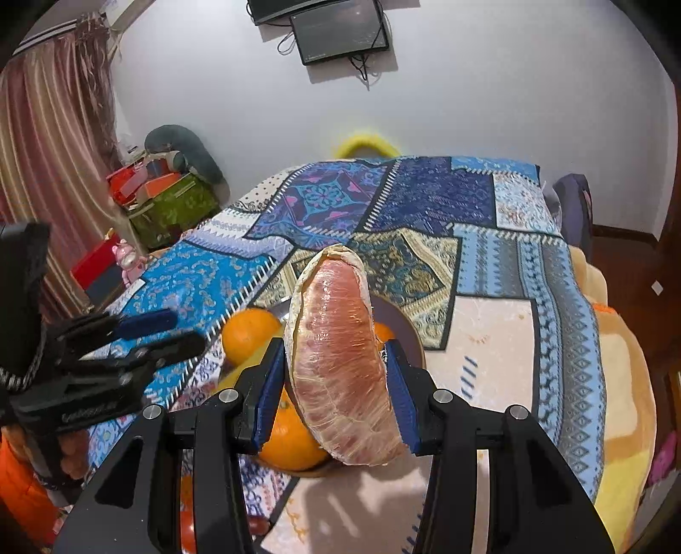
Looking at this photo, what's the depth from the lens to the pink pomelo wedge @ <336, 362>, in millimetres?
99 mm.

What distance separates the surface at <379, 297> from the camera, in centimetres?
Close to 26.2 cm.

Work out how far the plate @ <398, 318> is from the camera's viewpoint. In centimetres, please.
Close to 23.8 cm.

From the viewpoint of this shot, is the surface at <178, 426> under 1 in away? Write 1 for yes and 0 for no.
0

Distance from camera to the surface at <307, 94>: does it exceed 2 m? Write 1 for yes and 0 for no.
0

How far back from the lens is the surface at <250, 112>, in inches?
It's roughly 45.1 in from the lens.

